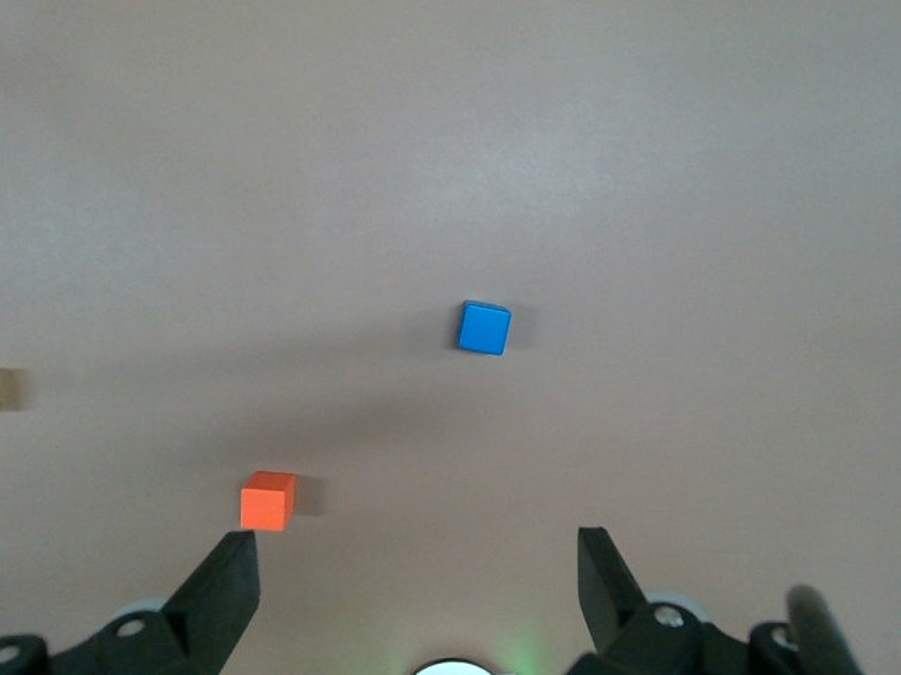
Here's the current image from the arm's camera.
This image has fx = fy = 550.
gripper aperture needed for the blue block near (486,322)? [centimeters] around 5 centimeters
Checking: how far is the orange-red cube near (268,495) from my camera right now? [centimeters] around 62 centimeters
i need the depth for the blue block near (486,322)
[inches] around 23 inches
